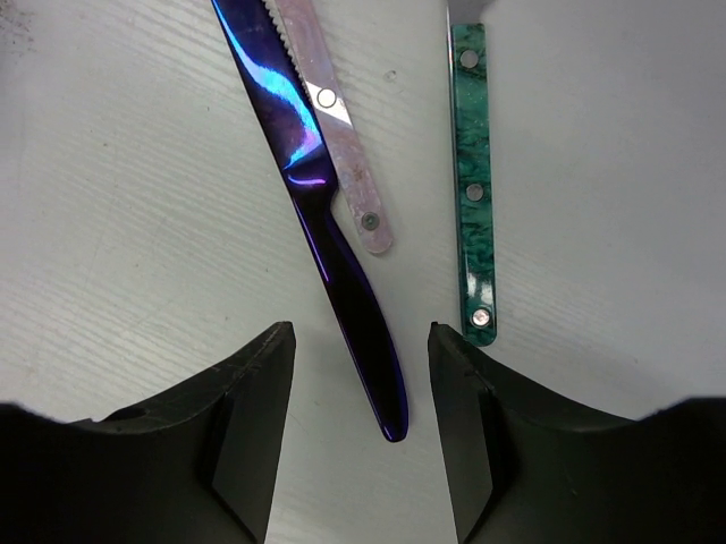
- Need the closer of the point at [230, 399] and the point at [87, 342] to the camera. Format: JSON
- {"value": "point at [230, 399]"}
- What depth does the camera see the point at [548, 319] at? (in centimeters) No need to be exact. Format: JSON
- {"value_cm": 17}
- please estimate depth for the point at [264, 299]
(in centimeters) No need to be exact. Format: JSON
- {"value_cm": 17}
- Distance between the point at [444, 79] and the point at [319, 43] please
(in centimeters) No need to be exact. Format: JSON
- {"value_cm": 5}
